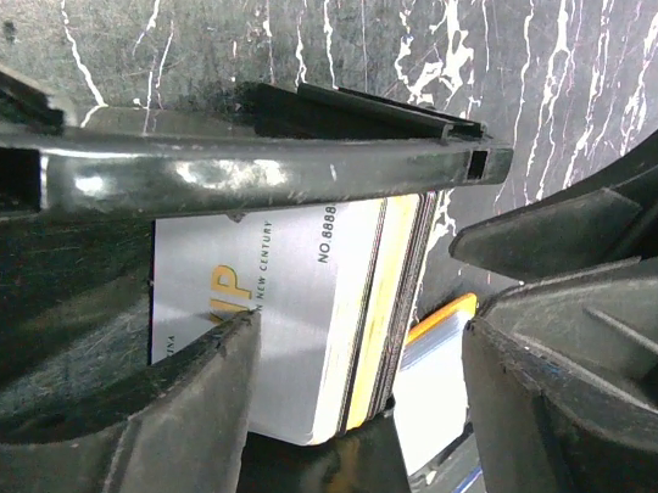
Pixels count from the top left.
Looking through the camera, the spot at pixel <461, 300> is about 11.8 inches away.
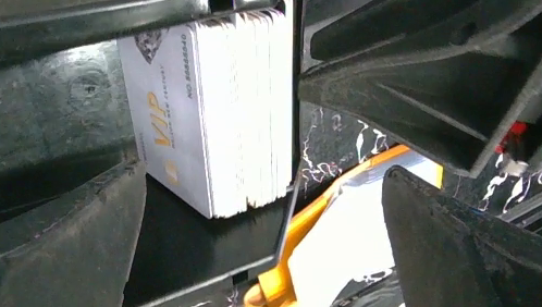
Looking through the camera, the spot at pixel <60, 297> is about 3.7 inches away.
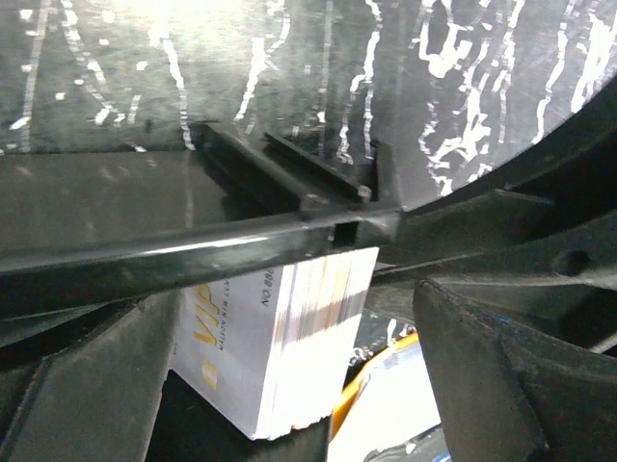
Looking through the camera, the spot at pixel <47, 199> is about 3.8 inches away.
